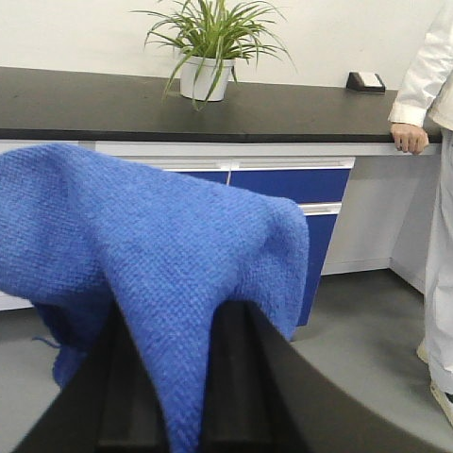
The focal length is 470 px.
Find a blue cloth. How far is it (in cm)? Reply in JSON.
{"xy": [118, 245], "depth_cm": 10.1}
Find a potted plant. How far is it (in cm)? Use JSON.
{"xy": [207, 48], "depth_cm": 141.9}
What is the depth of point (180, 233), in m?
0.106
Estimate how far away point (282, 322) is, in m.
0.127
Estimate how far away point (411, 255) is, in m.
2.091
